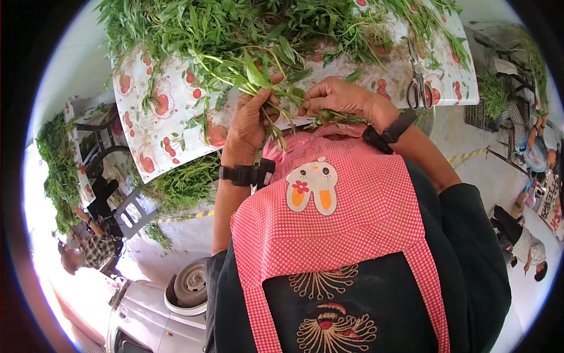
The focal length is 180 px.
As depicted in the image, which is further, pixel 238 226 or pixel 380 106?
pixel 380 106

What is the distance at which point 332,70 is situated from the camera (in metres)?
0.350

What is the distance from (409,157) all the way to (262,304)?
0.297 meters

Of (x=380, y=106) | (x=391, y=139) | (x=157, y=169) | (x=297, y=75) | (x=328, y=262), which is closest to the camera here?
(x=328, y=262)

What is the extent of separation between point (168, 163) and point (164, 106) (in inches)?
6.92

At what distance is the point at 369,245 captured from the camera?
0.492ft

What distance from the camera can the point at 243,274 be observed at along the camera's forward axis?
0.534ft

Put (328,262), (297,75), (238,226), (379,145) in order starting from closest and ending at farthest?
(328,262) < (238,226) < (379,145) < (297,75)

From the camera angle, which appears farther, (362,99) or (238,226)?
(362,99)

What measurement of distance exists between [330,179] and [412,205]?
104mm

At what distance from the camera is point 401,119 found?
0.802ft

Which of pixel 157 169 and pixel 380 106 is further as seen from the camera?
pixel 157 169

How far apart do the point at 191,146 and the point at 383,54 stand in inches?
21.61

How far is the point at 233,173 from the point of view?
0.289m

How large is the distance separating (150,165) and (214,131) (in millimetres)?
289

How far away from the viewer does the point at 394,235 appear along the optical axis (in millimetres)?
148

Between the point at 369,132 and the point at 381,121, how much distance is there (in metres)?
0.061

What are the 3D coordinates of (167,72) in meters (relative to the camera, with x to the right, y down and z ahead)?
(-0.354, -0.292, 0.326)

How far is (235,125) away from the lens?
0.901 feet

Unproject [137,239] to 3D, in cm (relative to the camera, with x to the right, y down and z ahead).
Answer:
(-219.9, 80.5, 161.4)

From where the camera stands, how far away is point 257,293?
0.146 m

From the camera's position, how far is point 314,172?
0.753ft

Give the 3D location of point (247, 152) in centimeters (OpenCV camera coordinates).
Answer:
(-8.7, -4.7, 30.0)
